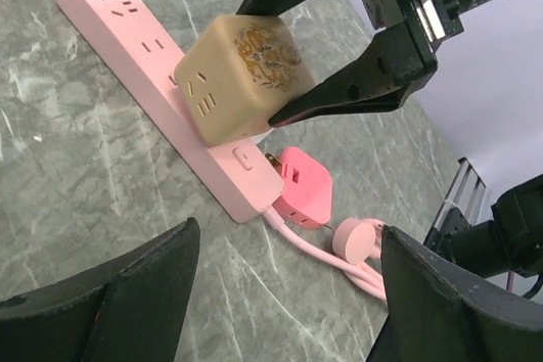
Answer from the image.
Operator: To make space for a caption beside the plug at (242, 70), away from the pale-pink power strip, should the image be padded on the right or left edge?
Robot: right
Operator: From which side of the photo should a sideways-moving cover start so that the pale-pink power strip stays visible longer than the plug, right or left?
Robot: right
